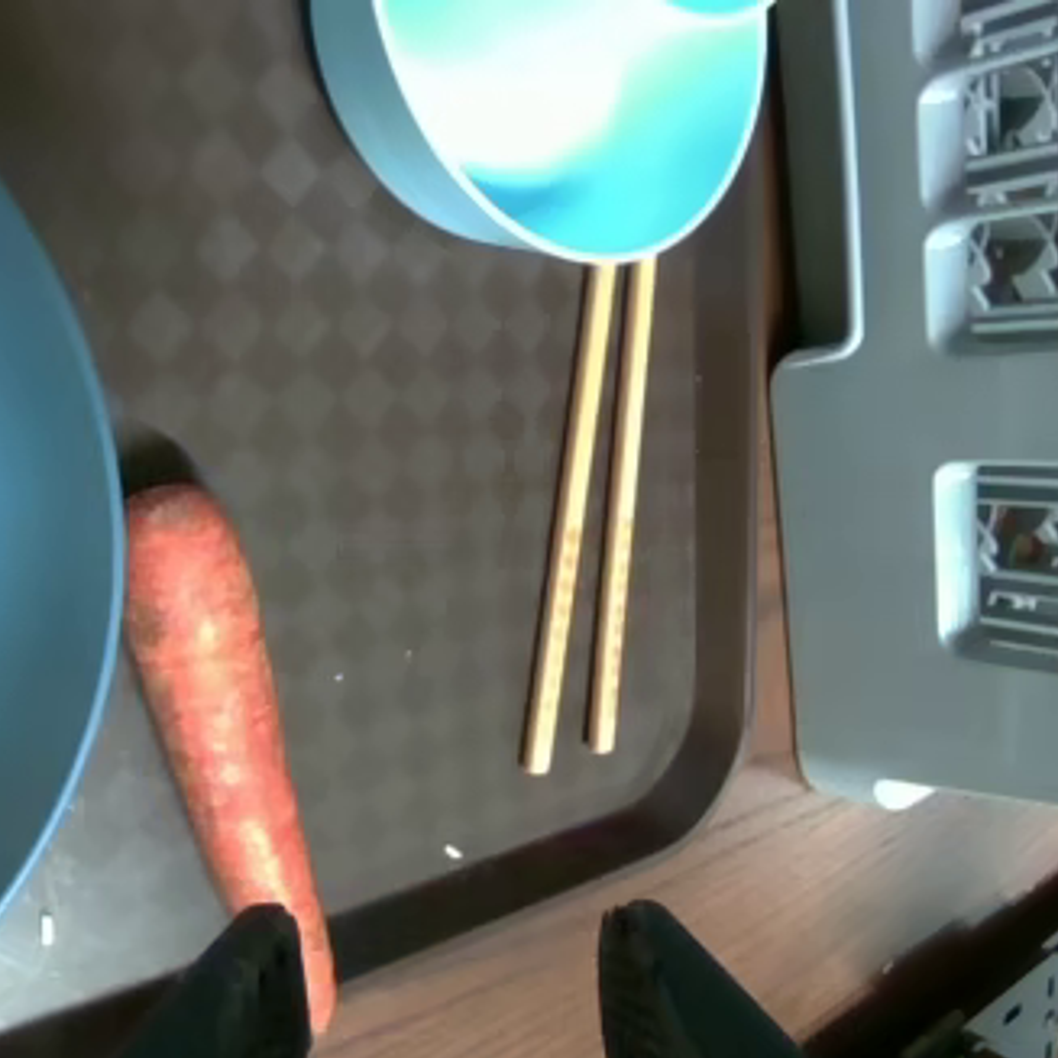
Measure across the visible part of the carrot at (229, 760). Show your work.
Real size ≈ 2.4 cm
Endpoints: (176, 772), (284, 749)
Size in pixels = sqrt((284 - 176)^2 + (772 - 749)^2) = 110 px
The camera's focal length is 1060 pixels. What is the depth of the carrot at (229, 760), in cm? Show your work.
Distance from the camera = focal length * real size / size in pixels = 1060 * 2.4 / 110 = 23.1 cm
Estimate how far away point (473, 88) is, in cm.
26.7
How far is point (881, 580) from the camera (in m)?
0.349
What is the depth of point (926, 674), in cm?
34.4
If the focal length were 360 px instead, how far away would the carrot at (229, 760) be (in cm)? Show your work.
Distance from the camera = focal length * real size / size in pixels = 360 * 2.4 / 110 = 7.9 cm
